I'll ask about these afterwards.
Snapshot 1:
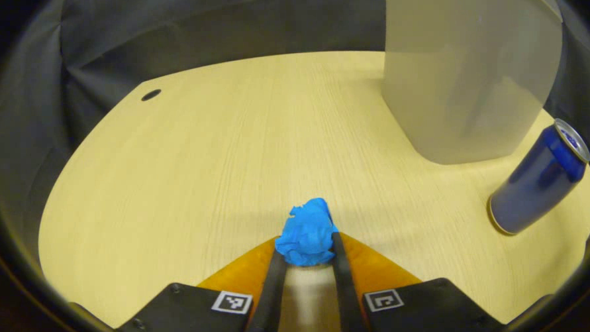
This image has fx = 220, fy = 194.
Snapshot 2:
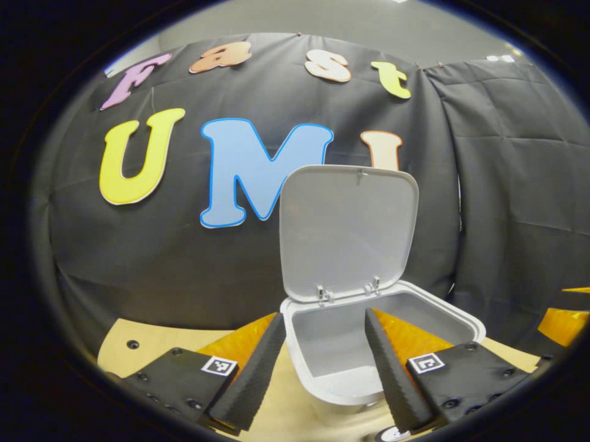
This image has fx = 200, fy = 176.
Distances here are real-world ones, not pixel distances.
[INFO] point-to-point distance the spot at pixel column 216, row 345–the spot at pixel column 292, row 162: 53.8 centimeters
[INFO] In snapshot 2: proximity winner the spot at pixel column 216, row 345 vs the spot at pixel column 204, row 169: the spot at pixel column 216, row 345
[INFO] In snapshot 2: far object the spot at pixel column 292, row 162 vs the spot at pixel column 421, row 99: the spot at pixel column 421, row 99
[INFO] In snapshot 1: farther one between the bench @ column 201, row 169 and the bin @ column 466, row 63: the bench
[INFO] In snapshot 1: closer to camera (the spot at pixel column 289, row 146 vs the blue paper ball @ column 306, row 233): the blue paper ball @ column 306, row 233
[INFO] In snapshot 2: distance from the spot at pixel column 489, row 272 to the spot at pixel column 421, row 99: 95.9 centimeters
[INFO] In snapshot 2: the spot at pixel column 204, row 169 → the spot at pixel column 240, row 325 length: 55.0 centimeters
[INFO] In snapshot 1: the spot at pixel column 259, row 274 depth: 9.6 centimeters
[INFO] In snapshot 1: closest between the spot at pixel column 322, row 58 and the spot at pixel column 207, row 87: the spot at pixel column 207, row 87
